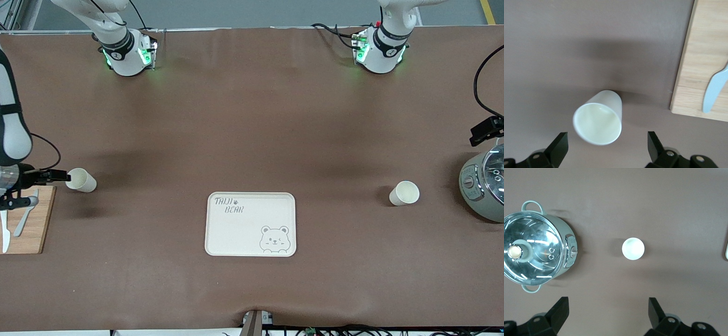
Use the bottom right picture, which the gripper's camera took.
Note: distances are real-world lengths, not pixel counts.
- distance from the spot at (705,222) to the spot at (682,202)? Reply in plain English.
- The distance from the spot at (705,222) to the spot at (682,202) is 4.8 inches.
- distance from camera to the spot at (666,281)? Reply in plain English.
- The depth at the spot at (666,281) is 22.2 inches.
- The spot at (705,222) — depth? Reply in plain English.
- The spot at (705,222) is at a depth of 20.5 inches.
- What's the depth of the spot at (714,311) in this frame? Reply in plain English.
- The spot at (714,311) sits 22.5 inches from the camera.
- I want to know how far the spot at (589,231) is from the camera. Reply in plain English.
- The estimated depth of the spot at (589,231) from the camera is 21.6 inches.
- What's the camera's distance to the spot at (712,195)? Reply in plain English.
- The camera sees the spot at (712,195) at a depth of 19.9 inches.
